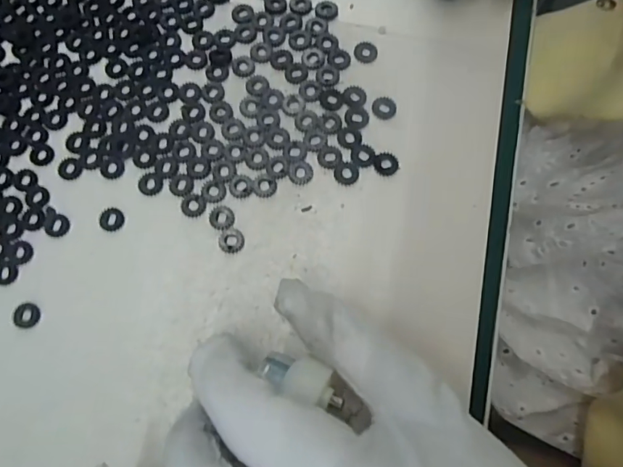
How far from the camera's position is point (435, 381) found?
0.162m

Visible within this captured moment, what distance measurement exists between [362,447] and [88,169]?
0.527 feet

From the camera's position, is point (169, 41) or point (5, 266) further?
point (169, 41)

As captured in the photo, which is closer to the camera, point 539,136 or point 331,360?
point 331,360

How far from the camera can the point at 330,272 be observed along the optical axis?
0.641 feet

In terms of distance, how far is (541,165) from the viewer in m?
0.294

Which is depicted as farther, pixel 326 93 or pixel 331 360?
pixel 326 93

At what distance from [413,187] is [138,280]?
0.123m

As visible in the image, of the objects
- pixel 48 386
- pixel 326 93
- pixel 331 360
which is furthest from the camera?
pixel 326 93

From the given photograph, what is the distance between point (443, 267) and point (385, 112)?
73 mm

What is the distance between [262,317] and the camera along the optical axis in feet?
0.624

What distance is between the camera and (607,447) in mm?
292

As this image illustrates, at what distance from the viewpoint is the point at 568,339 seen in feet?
1.019

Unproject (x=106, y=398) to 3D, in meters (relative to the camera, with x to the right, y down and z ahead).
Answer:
(-0.081, 0.065, 0.181)

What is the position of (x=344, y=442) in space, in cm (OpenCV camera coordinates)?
(0.9, 6.0, 13.6)

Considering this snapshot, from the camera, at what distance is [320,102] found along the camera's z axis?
0.695 ft

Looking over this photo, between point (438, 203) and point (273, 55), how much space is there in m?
0.101

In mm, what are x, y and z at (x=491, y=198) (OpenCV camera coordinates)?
(76, -15, 205)

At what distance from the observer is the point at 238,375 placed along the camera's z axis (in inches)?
5.79

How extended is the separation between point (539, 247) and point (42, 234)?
0.896 feet

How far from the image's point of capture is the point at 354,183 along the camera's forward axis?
20.3 cm

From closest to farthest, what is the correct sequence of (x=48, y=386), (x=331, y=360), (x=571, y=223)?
(x=331, y=360) → (x=48, y=386) → (x=571, y=223)

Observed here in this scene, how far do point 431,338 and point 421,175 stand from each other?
0.226ft
